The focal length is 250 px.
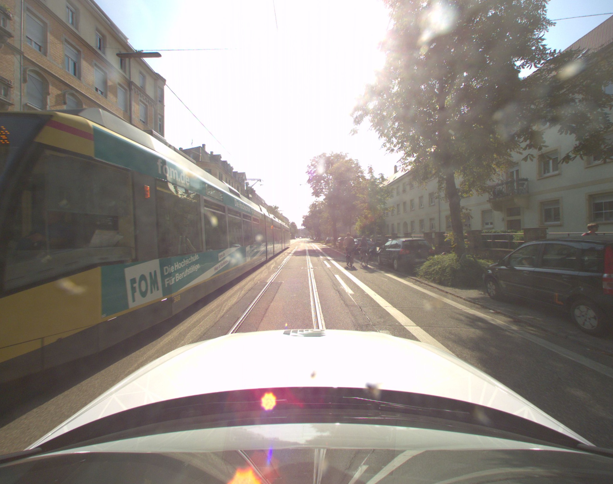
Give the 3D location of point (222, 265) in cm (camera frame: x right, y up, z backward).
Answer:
(-229, -64, -683)

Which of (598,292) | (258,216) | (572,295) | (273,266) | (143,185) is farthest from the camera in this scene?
(273,266)

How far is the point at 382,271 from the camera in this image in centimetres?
1216

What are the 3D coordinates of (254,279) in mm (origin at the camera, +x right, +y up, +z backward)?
(-1967, -1373, -9484)

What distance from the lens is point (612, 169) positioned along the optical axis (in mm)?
12694

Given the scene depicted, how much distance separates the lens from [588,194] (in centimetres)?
1381

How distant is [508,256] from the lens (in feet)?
19.5

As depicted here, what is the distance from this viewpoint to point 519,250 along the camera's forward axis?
223 inches

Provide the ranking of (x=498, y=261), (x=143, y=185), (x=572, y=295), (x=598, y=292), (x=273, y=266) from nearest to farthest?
(x=143, y=185), (x=598, y=292), (x=572, y=295), (x=498, y=261), (x=273, y=266)

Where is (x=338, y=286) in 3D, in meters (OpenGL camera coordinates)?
(0.95, -1.36, -7.89)

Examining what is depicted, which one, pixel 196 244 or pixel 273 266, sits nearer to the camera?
pixel 196 244

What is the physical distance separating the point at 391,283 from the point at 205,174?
21.9 feet

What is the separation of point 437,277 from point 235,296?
259 inches

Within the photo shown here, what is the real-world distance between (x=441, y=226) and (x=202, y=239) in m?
28.0

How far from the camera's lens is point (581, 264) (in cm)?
450

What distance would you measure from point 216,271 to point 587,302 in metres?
7.03

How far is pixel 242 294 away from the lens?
22.8 ft

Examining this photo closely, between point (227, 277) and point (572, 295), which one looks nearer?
point (572, 295)

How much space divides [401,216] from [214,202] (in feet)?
124

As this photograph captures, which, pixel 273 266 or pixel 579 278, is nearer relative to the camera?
pixel 579 278

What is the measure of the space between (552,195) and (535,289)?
15426 millimetres

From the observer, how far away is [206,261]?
568 cm

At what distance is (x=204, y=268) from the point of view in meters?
5.51
